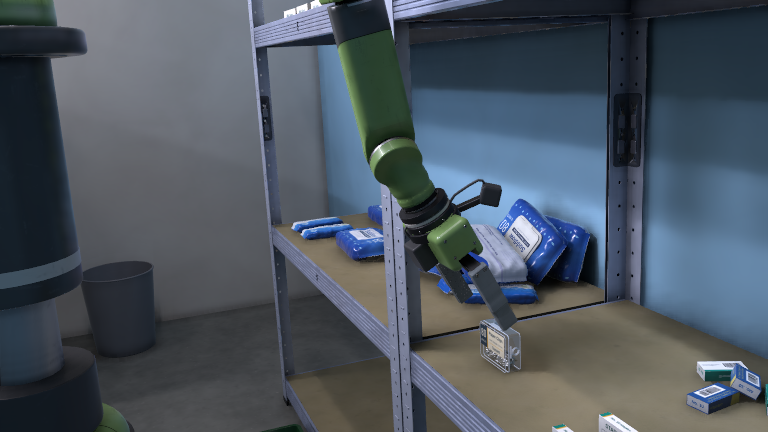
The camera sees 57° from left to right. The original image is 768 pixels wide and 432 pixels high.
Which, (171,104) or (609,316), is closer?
(609,316)

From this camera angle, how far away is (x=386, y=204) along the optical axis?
100.9 cm

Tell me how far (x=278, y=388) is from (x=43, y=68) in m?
1.604

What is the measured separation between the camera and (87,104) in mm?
2423

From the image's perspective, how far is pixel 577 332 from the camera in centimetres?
103.7

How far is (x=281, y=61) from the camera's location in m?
2.635

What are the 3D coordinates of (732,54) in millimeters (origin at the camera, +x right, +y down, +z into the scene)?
(452, -209, 918)

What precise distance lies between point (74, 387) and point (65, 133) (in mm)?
2044

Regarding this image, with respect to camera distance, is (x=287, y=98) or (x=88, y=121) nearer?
(x=88, y=121)

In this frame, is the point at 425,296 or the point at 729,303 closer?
the point at 729,303

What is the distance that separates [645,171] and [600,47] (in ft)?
0.728

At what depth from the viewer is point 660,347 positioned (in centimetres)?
97.0

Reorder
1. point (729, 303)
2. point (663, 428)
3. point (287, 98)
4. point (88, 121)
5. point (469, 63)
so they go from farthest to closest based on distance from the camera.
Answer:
point (287, 98), point (88, 121), point (469, 63), point (729, 303), point (663, 428)

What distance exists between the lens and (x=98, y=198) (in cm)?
249.0

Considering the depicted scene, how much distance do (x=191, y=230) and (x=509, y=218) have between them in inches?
63.07

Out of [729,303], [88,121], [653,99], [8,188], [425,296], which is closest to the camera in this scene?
[8,188]

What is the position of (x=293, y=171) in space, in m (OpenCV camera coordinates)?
(-0.349, -0.171, 2.727)

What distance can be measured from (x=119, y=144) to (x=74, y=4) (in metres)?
0.481

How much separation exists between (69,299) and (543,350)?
203.9cm

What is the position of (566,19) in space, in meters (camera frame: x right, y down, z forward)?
(0.269, -0.290, 1.045)

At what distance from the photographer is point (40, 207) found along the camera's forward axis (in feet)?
1.831

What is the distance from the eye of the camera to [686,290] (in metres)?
1.047

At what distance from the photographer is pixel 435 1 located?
31.06 inches
